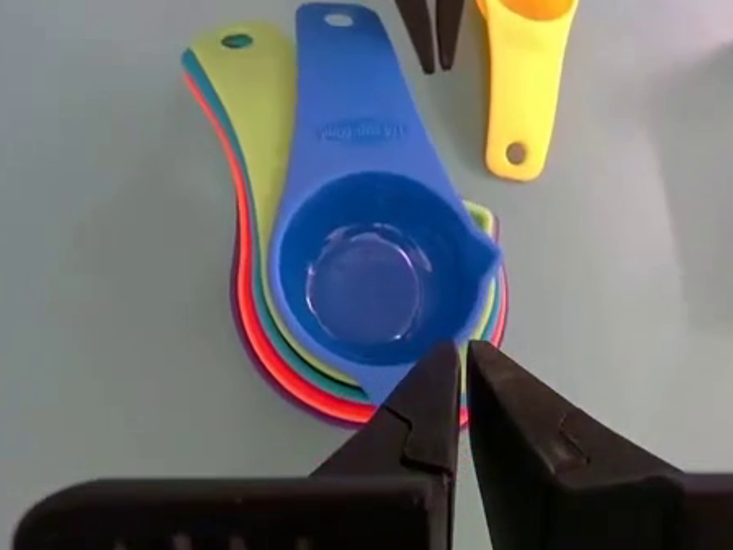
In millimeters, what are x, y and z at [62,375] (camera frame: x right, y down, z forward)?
(-103, 35, 193)

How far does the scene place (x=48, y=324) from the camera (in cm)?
19.7

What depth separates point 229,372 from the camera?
0.662 feet

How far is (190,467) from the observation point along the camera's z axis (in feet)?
0.626

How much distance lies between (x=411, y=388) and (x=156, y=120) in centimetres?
18.8

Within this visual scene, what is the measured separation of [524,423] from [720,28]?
0.349 m

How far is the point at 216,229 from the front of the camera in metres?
0.217

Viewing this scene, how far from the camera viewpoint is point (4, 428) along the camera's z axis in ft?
0.611

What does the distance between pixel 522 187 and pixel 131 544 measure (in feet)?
0.771

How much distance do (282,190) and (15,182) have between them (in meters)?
0.122

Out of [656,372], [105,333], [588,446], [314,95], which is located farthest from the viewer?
[656,372]

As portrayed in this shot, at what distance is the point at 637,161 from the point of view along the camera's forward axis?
26.3cm

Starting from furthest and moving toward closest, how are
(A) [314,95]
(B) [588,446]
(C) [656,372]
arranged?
1. (C) [656,372]
2. (A) [314,95]
3. (B) [588,446]

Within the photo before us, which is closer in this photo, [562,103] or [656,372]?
[656,372]

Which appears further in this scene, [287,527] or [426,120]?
[426,120]

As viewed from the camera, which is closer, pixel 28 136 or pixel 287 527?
pixel 287 527

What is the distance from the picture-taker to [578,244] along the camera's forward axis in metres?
0.243

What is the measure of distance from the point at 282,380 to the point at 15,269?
0.393ft

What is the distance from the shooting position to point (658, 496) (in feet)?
0.114

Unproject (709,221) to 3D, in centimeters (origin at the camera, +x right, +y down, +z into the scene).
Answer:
(17.9, -2.8, 26.1)

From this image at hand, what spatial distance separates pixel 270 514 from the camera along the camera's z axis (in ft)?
0.116

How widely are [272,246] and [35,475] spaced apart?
118 mm

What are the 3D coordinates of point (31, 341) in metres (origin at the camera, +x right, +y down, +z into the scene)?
(-0.114, 0.023, 0.195)
